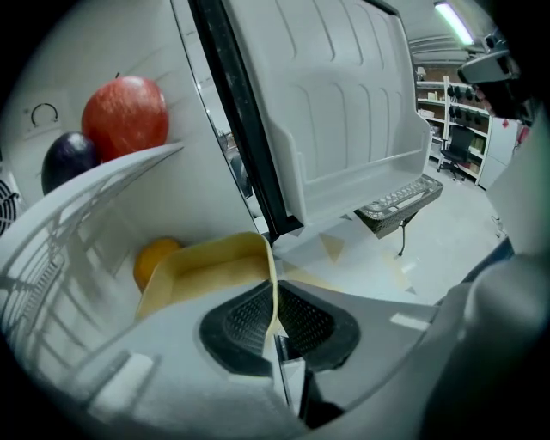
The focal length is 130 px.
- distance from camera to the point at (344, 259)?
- Close to 0.209 m.
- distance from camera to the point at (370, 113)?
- Close to 0.155 m.
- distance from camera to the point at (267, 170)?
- Close to 0.162 m.
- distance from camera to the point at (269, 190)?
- Close to 0.177 m.
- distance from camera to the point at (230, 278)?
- Close to 0.147 m.
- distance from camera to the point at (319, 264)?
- Close to 0.216 m.
